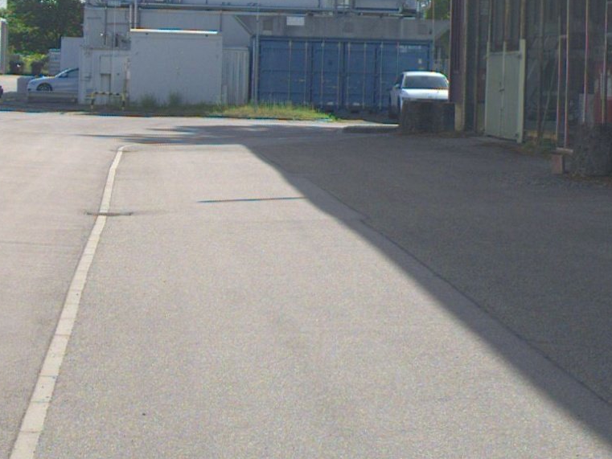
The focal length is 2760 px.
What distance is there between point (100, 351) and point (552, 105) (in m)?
39.9

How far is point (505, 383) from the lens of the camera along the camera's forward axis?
13.4m

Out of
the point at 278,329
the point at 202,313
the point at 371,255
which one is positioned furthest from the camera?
the point at 371,255

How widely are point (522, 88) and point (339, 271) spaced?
3833cm

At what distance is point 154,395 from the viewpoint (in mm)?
13061

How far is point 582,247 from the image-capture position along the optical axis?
2298 cm

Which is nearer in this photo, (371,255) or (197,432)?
(197,432)

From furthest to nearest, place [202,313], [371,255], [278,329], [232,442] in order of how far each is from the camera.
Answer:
[371,255] → [202,313] → [278,329] → [232,442]

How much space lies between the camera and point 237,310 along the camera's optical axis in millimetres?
17529

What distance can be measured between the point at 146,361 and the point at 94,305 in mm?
3200

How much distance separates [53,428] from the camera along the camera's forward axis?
11958mm

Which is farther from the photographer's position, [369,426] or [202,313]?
[202,313]

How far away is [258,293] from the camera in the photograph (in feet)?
61.0

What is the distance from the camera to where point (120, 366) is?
14299 mm

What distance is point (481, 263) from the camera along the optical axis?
21137 mm

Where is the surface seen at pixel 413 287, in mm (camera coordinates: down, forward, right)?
(388, 18817, 734)

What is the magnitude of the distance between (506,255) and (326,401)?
951cm

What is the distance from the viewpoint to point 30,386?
1319 centimetres

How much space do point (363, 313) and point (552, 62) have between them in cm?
3811

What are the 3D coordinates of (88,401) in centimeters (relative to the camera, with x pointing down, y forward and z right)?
(80, 1282, -101)

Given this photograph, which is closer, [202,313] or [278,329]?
[278,329]

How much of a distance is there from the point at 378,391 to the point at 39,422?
72.3 inches

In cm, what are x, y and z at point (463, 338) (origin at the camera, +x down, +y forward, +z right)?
(61, 1551, 88)
